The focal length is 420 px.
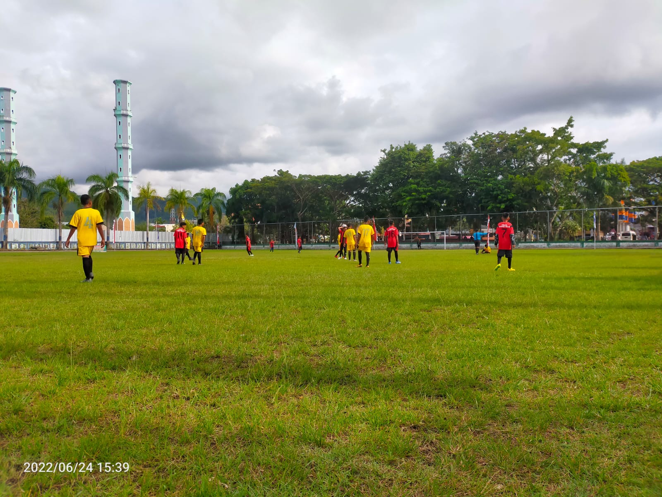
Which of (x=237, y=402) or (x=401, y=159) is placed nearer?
(x=237, y=402)

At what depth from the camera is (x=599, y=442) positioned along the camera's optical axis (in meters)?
2.16

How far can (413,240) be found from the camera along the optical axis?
47062 mm

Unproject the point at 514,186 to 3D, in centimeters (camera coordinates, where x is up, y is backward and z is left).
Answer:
(665, -4525, -1964)

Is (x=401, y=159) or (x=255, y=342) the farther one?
(x=401, y=159)

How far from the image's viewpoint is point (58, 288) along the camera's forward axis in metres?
8.85

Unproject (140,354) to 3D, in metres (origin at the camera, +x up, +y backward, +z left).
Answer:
(-0.95, -3.80, 1.70)

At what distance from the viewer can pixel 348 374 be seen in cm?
328

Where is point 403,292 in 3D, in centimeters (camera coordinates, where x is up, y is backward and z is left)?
(-80, -766, -131)

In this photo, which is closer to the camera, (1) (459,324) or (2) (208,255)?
(1) (459,324)

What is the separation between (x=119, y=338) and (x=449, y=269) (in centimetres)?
1095

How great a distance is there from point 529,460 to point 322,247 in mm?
49750

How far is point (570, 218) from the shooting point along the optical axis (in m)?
39.4

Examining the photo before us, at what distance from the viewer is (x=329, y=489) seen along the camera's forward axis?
1.83m

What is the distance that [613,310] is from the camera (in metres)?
5.71

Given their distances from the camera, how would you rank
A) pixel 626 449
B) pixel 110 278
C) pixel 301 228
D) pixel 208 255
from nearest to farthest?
pixel 626 449, pixel 110 278, pixel 208 255, pixel 301 228

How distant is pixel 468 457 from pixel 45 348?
386 centimetres

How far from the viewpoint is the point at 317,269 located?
45.8ft

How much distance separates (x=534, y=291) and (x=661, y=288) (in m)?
2.47

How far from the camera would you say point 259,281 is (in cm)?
998

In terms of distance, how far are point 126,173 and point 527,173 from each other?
5807 cm

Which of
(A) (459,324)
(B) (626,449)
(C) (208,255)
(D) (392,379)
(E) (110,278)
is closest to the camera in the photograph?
(B) (626,449)

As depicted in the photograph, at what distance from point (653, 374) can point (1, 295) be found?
31.2 ft
